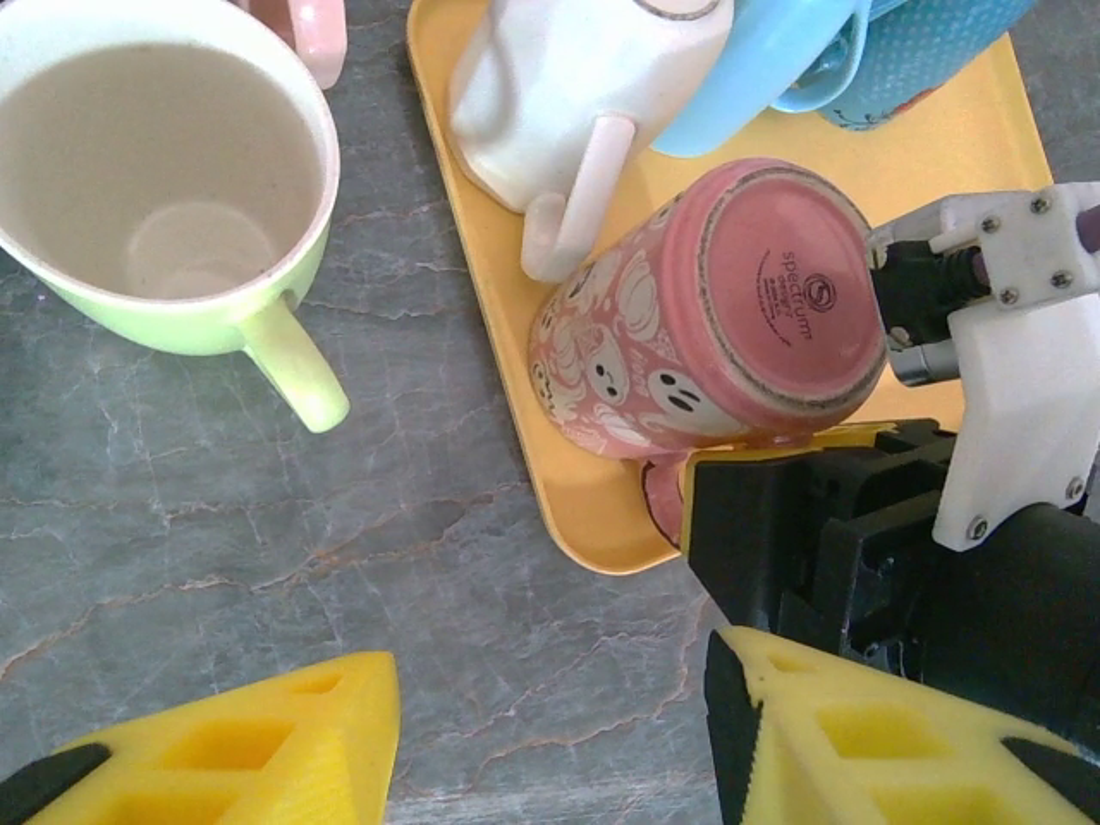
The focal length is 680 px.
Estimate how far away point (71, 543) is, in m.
0.229
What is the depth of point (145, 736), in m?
0.068
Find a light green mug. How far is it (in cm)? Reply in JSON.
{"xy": [164, 172], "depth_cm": 22.3}
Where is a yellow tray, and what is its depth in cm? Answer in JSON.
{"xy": [586, 513], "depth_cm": 29.1}
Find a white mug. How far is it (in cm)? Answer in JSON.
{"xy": [568, 86], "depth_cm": 21.8}
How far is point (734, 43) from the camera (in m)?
0.259
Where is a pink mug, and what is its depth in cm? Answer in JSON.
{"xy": [739, 293], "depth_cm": 18.8}
